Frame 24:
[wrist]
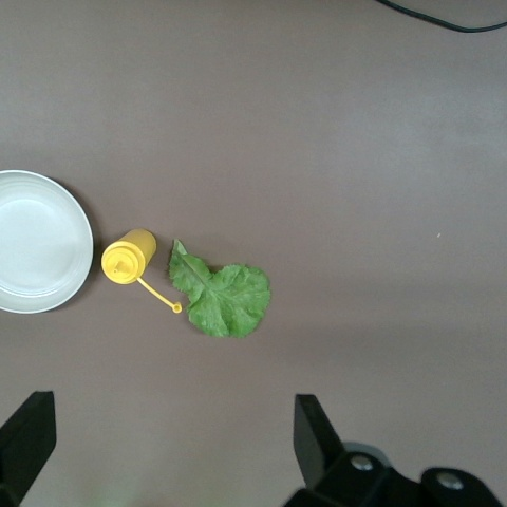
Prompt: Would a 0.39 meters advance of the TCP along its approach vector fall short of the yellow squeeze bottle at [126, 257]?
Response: No.

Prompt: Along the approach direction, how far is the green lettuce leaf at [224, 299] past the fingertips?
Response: 0.412 meters.

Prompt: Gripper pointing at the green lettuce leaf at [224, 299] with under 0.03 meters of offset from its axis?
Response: No.

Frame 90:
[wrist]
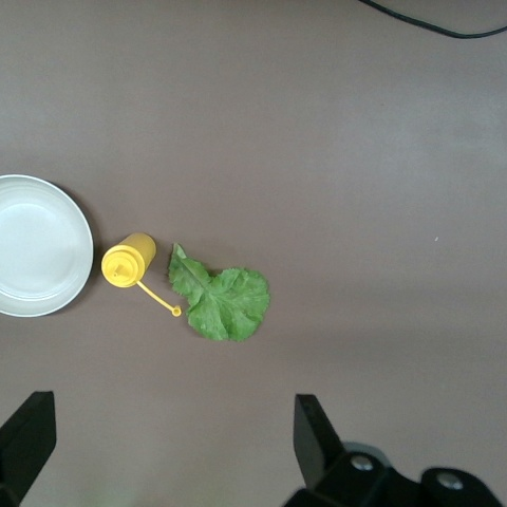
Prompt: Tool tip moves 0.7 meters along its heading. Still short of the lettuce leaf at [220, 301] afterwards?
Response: No.

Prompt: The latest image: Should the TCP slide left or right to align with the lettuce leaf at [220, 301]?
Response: Right.

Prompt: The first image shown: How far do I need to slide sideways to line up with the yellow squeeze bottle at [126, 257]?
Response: 0.069 meters left.

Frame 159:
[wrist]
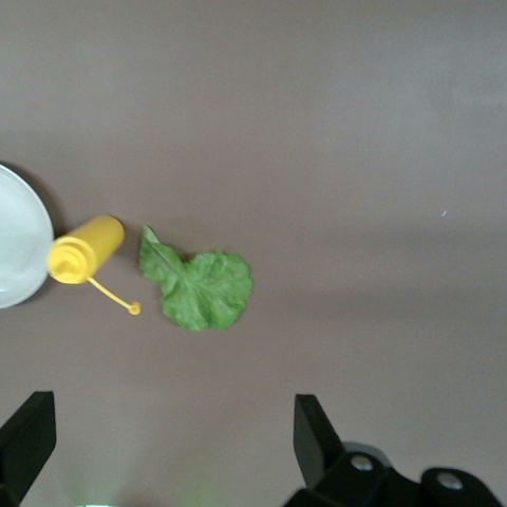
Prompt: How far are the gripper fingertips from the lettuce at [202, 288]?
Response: 0.365 meters.

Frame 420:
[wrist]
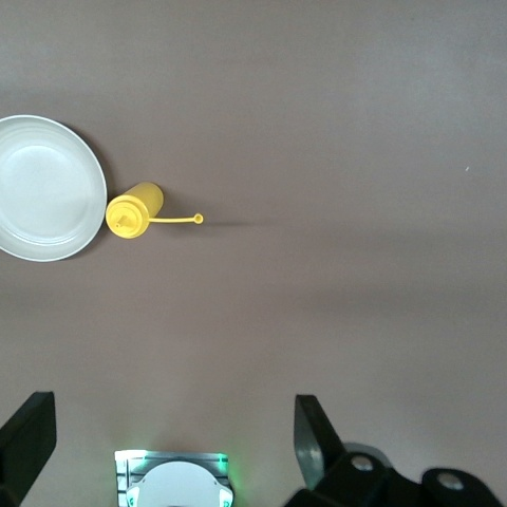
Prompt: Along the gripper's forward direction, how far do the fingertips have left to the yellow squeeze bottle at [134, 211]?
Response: 0.274 meters.

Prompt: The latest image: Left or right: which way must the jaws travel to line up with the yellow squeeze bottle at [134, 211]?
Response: Left.

